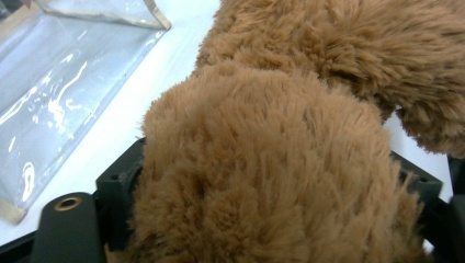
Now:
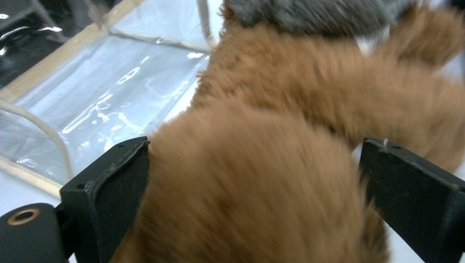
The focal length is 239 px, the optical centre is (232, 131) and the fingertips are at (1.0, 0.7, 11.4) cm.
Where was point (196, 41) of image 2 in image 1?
[141, 15]
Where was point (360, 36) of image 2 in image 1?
out of view
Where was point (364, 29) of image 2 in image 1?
out of view
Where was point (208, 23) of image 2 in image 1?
out of view
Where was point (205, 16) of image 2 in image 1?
out of view
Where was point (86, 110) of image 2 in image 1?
[16, 103]
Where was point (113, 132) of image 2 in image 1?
[48, 128]
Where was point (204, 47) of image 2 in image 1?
[151, 22]
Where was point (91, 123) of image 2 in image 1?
[22, 118]
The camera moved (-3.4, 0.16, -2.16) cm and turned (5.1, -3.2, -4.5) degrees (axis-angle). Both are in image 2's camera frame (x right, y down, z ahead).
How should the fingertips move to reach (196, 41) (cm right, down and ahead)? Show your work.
Match in image 1: (141, 15)
Lens distortion: small
Corrected for the turn = (141, 15) rotated by (-5.1, 3.2, 4.5) degrees = (167, 36)
Disparity in x = 167 - 196 = -29 px
Pixels from centre = 167 - 232 = -65 px
Depth = (focal length · move right - pixels from centre · move ahead) / disparity = (239 · (-3.4) - (-65) · (-2.16)) / (-29) = (-812.6 - 140.4) / (-29) = -953 / (-29) = 32.9 cm
Right of the camera ≈ -5.0 cm
Down from the camera ≈ -12.6 cm
From the fingertips = (right, down, depth) - fingertips = (-5.0, -12.6, 32.9) - (1.0, 0.7, 11.4) = (-6.0, -13.3, 21.5) cm
Is that point where the fingertips would close? no
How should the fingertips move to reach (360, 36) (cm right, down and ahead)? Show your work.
Match in image 1: out of view, so can't triangulate
Depth by eye ≈ 12.2 cm
Right of the camera = (x - centre x) · depth / focal length = (360 - 232) · 12.2 / 239 = 6.5 cm
Down from the camera = (y - centre y) · depth / focal length = (36 - 131) · 12.2 / 239 = -4.8 cm
From the fingertips = (right, down, depth) - fingertips = (6.5, -4.8, 12.2) - (1.0, 0.7, 11.4) = (5.5, -5.5, 0.8) cm
Is that point where the fingertips would close? no
